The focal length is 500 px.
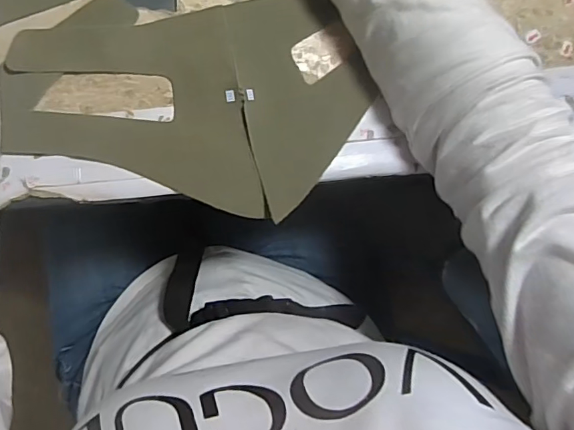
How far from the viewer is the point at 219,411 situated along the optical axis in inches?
9.47

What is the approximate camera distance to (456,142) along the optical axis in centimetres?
31.1

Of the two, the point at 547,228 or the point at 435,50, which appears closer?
the point at 547,228

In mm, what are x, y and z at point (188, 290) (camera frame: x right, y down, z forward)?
(-83, 61, 407)

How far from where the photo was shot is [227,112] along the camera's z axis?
0.330m

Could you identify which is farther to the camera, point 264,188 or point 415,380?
point 264,188

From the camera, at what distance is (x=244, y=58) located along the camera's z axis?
327 mm

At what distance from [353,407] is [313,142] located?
17.6cm

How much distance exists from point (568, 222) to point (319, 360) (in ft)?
0.435

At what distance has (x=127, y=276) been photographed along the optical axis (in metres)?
0.512

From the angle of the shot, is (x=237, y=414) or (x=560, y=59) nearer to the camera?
(x=237, y=414)

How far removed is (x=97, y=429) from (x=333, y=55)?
0.892ft

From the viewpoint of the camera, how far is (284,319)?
0.379 metres

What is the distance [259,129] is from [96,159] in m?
0.113

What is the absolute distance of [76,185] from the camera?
0.317 metres

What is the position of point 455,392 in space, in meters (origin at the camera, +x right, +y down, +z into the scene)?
(0.071, 0.077, 0.246)

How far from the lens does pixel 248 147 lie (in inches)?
13.19

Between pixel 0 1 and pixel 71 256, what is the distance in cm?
29.5

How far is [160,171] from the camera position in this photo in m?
0.327

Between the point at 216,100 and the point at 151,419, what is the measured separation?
0.198 m

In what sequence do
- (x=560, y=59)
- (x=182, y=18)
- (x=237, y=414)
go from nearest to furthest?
(x=237, y=414) < (x=182, y=18) < (x=560, y=59)

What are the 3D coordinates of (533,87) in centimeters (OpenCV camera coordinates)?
(13.1, -7.2, 29.7)

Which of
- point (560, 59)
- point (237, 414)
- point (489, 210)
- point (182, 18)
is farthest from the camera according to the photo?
point (560, 59)
